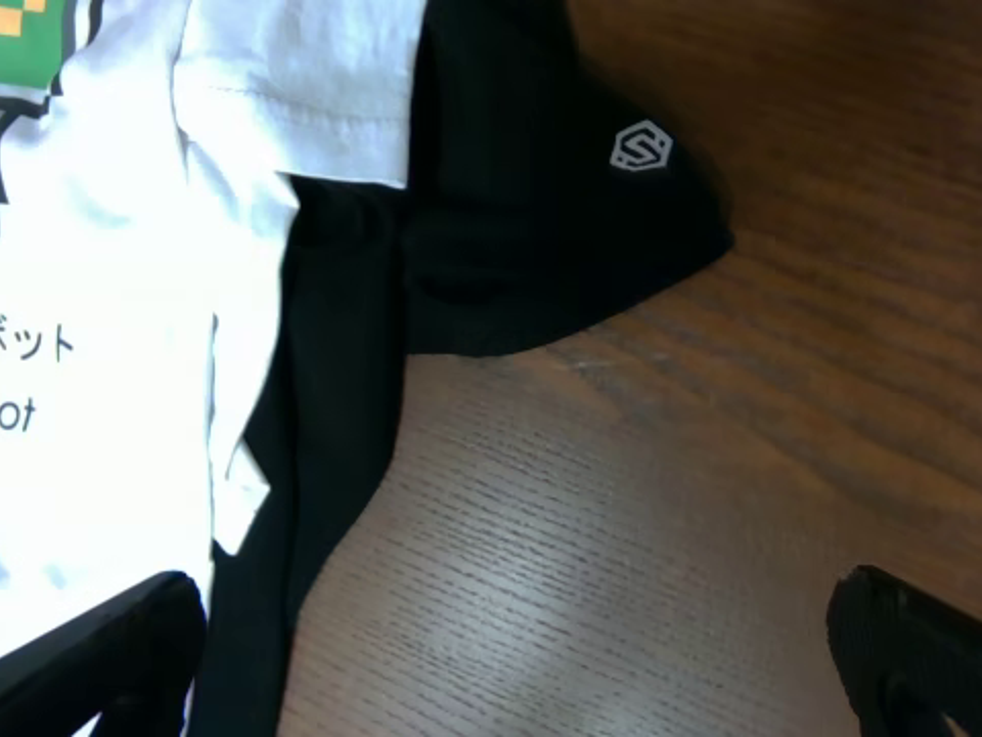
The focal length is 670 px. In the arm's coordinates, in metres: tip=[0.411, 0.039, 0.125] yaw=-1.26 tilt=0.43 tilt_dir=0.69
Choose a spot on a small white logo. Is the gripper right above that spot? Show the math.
Small white logo: pixel (643, 144)
Spot straight below the gripper: (580, 447)
Gap right in the picture ≈ 0.019 m
Gap up in the picture ≈ 0.097 m
Picture right, in the arm's axes = (cos(yaw), sin(yaw)) = (cos(-1.26), sin(-1.26)) = (0.306, -0.952)
Picture up, in the arm's axes = (-sin(yaw), cos(yaw)) = (0.952, 0.306)
Move = gap right * picture right + gap up * picture up = 0.019 * (0.306, -0.952) + 0.097 * (0.952, 0.306) = (0.098, 0.012) m
Goal = tip + move = (0.411, 0.039) + (0.098, 0.012) = (0.509, 0.051) m
Distance to move = sqrt(0.098^2 + 0.012^2) = 0.099 m
Lined up (within 0.02 m)? 0.099 >= 0.02, so no
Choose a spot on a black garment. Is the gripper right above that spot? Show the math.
Black garment: pixel (475, 265)
Spot straight below the gripper: (580, 447)
Gap right in the picture ≈ -0.032 m
Gap up in the picture ≈ 0.060 m
Picture right, in the arm's axes = (cos(yaw), sin(yaw)) = (cos(-1.26), sin(-1.26)) = (0.306, -0.952)
Picture up, in the arm's axes = (-sin(yaw), cos(yaw)) = (0.952, 0.306)
Move = gap right * picture right + gap up * picture up = -0.032 * (0.306, -0.952) + 0.060 * (0.952, 0.306) = (0.047, 0.049) m
Goal = tip + move = (0.411, 0.039) + (0.047, 0.049) = (0.458, 0.088) m
Distance to move = sqrt(0.047^2 + 0.049^2) = 0.068 m
Lined up (within 0.02 m)? 0.068 >= 0.02, so no
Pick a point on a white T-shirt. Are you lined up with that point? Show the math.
White T-shirt: pixel (78, 205)
Spot straight below the gripper: (580, 447)
Gap right in the picture ≈ -0.164 m
Gap up in the picture ≈ 0.079 m
Picture right, in the arm's axes = (cos(yaw), sin(yaw)) = (cos(-1.26), sin(-1.26)) = (0.306, -0.952)
Picture up, in the arm's axes = (-sin(yaw), cos(yaw)) = (0.952, 0.306)
Move = gap right * picture right + gap up * picture up = -0.164 * (0.306, -0.952) + 0.079 * (0.952, 0.306) = (0.025, 0.180) m
Goal = tip + move = (0.411, 0.039) + (0.025, 0.180) = (0.436, 0.219) m
Distance to move = sqrt(0.025^2 + 0.180^2) = 0.182 m
Lined up (within 0.02 m)? 0.182 >= 0.02, so no
